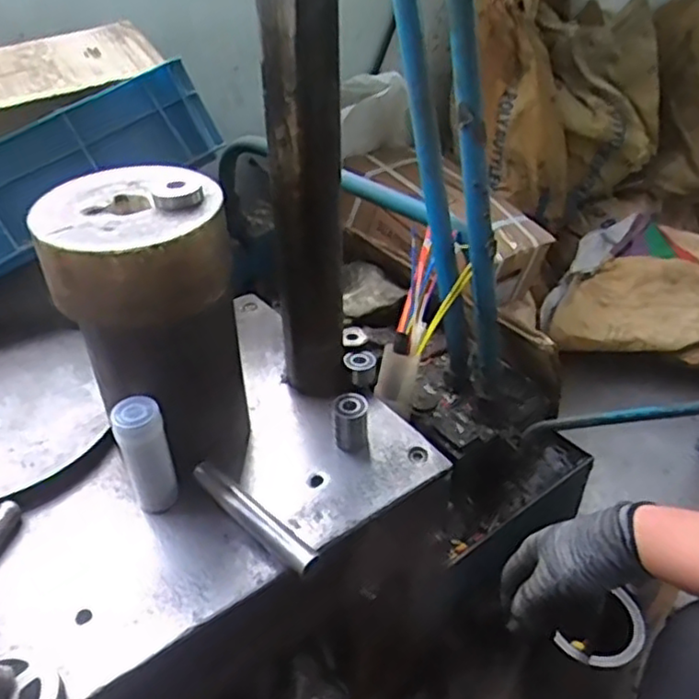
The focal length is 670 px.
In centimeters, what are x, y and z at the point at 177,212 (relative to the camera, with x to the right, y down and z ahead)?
(-13.3, -10.6, 52.4)

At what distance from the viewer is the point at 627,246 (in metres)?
1.55

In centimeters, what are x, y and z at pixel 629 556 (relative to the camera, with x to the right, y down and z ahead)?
(22.5, 16.7, 54.2)

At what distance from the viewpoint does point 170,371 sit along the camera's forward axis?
55.9 cm

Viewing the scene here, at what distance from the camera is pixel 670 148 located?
1.64 meters

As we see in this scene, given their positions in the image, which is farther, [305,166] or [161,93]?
[161,93]

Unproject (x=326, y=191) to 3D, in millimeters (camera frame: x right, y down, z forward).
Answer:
(-20, -143, 611)

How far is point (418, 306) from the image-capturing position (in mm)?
799

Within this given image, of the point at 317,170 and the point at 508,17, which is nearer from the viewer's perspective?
the point at 317,170

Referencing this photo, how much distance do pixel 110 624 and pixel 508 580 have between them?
0.35m

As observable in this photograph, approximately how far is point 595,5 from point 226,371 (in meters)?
1.37

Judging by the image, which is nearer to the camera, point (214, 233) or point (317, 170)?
point (214, 233)

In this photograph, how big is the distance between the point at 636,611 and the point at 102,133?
0.86 m

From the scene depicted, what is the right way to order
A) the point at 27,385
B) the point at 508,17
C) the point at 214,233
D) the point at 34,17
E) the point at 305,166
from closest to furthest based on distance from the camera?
the point at 214,233 < the point at 305,166 < the point at 27,385 < the point at 34,17 < the point at 508,17

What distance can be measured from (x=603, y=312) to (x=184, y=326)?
1151 millimetres

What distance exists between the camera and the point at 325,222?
0.63 meters

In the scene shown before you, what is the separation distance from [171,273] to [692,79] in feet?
5.44

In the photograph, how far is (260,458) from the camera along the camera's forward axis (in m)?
0.67

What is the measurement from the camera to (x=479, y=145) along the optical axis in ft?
2.14

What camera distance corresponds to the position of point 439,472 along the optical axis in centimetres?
65.0

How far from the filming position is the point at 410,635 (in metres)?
0.89

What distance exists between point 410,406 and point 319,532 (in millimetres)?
261

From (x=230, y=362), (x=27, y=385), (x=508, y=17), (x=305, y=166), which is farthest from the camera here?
(x=508, y=17)
